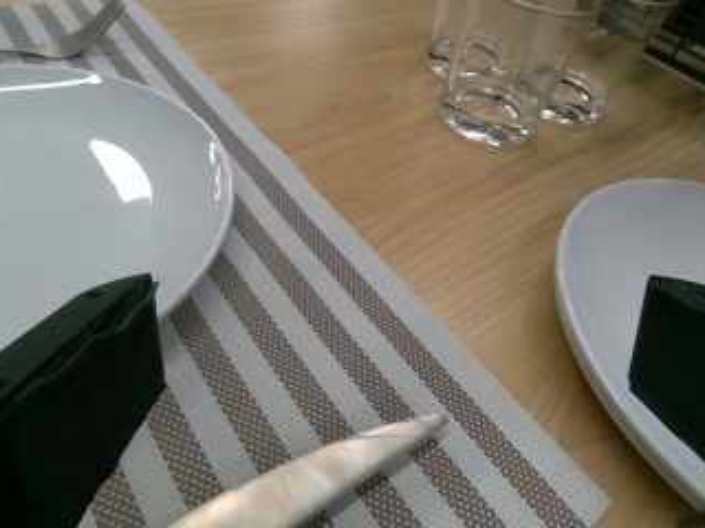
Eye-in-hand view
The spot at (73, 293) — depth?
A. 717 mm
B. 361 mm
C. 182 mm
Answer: C
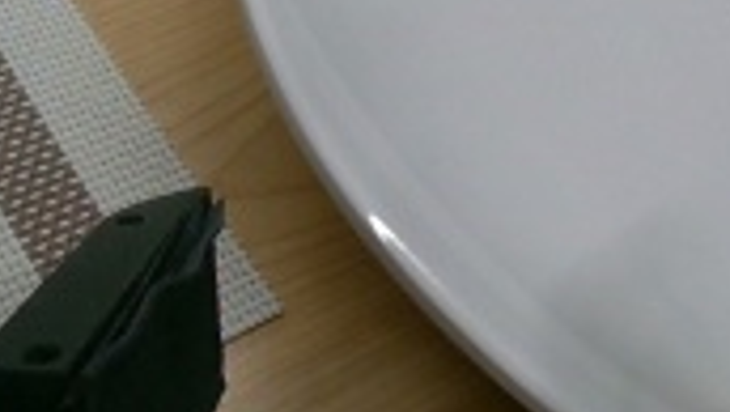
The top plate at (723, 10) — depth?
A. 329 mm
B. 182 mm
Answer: B
